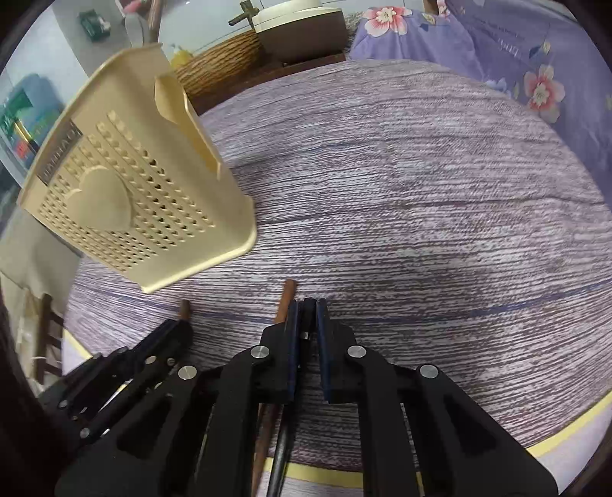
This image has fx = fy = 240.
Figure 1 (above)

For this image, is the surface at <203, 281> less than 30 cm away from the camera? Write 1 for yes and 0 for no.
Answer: 1
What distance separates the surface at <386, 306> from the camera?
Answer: 11.8 cm
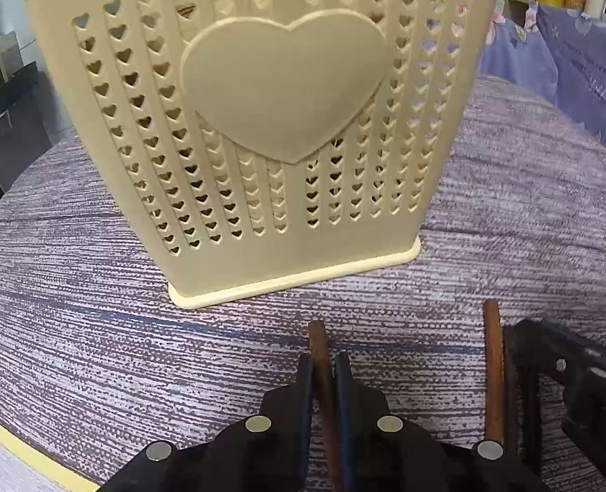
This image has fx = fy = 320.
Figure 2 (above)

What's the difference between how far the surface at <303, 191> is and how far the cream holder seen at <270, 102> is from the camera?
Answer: 3.1 cm
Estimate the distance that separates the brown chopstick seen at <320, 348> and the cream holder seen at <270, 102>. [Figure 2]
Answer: 9.5 cm
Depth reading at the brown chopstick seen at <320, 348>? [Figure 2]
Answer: 12.8 cm
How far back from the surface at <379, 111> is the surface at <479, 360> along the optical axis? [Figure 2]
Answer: 2.7 cm
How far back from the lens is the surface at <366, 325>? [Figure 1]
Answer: 11.6 cm
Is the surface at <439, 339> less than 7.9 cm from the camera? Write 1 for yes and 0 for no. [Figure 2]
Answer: 0
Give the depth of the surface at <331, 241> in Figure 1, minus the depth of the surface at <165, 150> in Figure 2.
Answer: 6.2 cm
